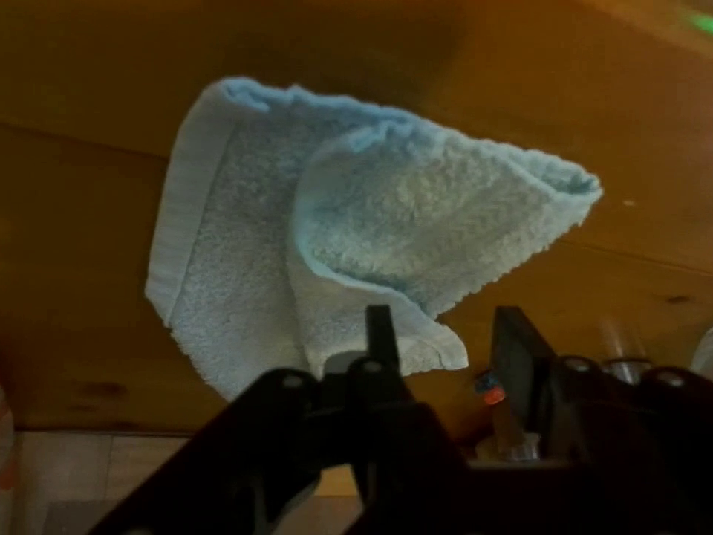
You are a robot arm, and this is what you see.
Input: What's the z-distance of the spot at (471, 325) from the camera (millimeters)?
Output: 270
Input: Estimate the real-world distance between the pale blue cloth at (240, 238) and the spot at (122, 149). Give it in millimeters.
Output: 46
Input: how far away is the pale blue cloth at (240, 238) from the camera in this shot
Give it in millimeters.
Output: 180
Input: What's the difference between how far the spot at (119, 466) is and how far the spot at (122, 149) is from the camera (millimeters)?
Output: 227
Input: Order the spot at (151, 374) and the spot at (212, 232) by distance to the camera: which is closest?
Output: spot at (212, 232)
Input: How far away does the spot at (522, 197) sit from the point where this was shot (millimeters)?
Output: 158
